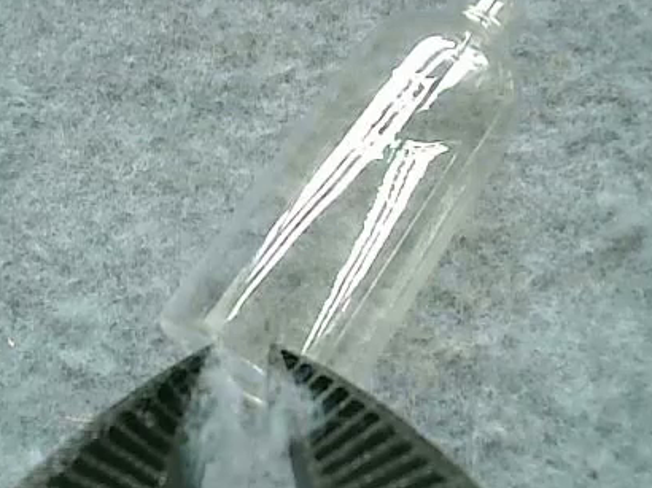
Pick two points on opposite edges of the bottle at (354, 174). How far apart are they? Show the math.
Actual span: about 4.9 cm
Opposite edges: (292, 129), (447, 241)
Apparent span = sqrt((447 - 292)^2 + (241 - 129)^2) = 191 px
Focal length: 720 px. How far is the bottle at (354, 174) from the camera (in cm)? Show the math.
Depth = focal length * actual span / apparent span = 720 * 4.9 / 191 = 18.5 cm
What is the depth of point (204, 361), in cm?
13.1
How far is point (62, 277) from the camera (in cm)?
17.9
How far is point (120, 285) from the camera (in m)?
0.177
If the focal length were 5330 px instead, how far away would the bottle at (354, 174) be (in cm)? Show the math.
Depth = focal length * actual span / apparent span = 5330 * 4.9 / 191 = 136.7 cm
